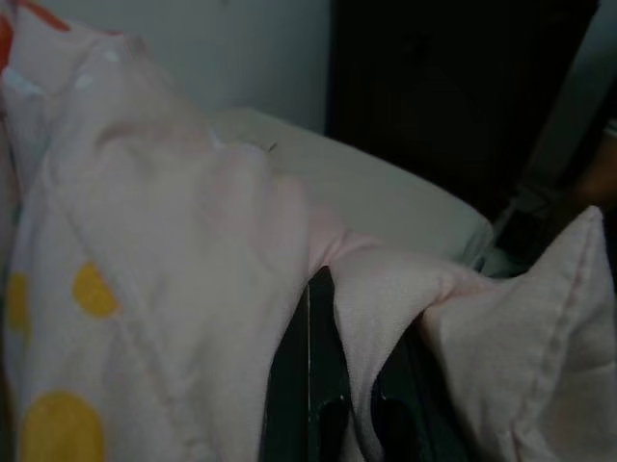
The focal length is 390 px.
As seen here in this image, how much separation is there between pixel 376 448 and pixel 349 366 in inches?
0.53

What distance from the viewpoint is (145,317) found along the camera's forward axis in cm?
7.6

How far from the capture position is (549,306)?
61 mm

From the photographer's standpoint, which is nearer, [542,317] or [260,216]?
[542,317]

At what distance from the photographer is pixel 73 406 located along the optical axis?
7.1cm

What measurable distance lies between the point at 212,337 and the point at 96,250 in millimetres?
36

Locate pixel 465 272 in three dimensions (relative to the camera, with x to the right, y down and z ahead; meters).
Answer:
(0.032, 0.010, 0.080)

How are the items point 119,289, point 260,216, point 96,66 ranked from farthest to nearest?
point 96,66 > point 260,216 > point 119,289

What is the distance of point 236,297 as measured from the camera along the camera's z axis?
0.266 ft

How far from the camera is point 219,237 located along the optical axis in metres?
0.096

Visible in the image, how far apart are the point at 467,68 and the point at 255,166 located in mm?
934

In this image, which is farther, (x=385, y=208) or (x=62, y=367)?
(x=385, y=208)

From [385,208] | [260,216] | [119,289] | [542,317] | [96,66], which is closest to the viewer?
[542,317]

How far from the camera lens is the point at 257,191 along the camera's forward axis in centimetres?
11.5

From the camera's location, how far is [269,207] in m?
0.112

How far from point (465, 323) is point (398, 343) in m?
0.012

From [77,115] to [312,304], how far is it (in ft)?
0.343

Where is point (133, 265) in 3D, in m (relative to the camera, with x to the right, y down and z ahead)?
(-0.038, 0.008, 0.085)

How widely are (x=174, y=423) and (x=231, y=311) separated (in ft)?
0.072

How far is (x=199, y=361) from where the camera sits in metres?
0.071

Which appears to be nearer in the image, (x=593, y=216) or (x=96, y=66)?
(x=593, y=216)

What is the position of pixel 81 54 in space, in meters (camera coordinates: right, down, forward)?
(-0.085, -0.064, 0.147)

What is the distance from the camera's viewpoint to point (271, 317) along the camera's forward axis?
0.256 ft
